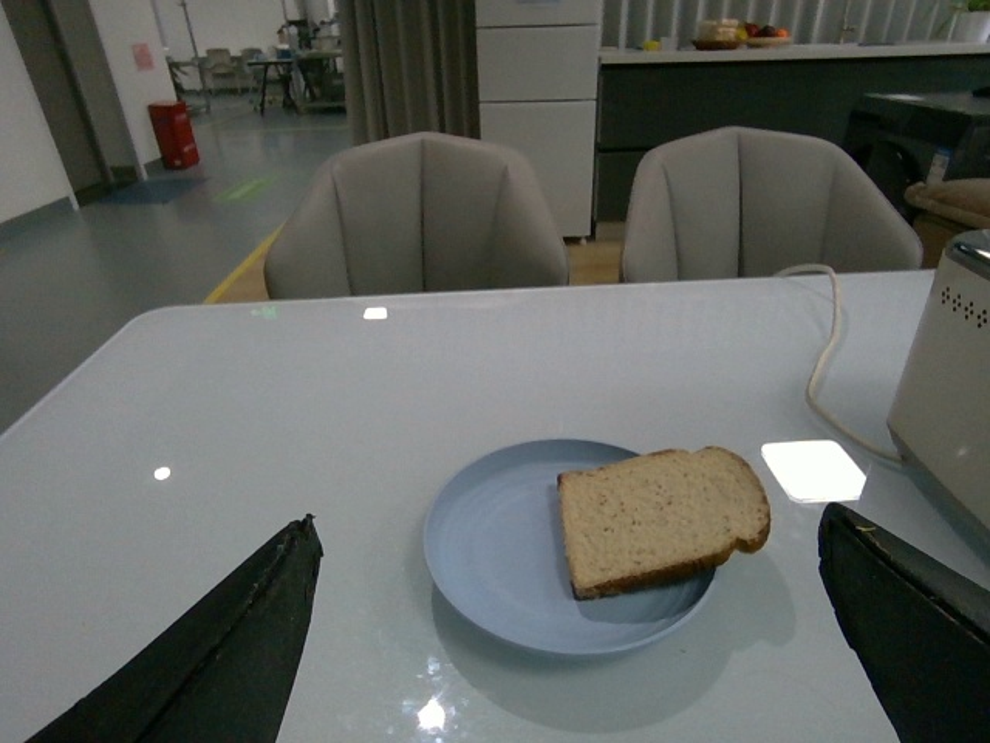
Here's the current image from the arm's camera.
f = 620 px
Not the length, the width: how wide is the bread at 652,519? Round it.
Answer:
around 13 centimetres
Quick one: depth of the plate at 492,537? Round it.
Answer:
around 44 centimetres
